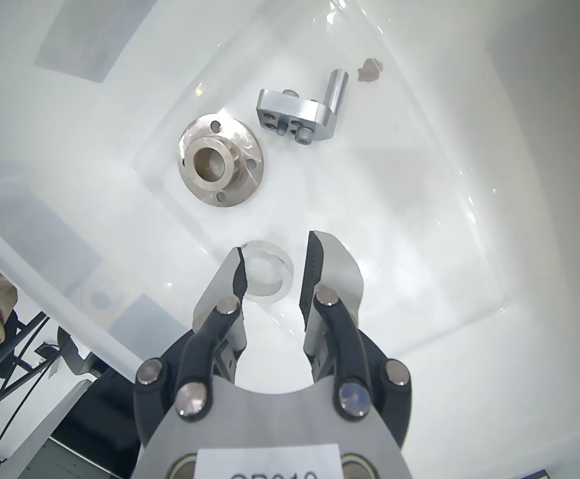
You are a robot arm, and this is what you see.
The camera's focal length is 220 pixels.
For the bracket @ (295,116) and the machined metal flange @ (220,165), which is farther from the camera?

the machined metal flange

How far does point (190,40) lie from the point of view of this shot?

12.3 cm

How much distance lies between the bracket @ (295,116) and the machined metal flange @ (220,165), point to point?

5.7 cm

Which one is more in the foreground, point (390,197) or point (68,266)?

point (390,197)

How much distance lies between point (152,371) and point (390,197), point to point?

15.7 cm

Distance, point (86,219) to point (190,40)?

16.0 cm

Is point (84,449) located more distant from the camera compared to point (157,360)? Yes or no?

yes

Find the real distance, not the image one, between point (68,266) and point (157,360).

20.8 cm

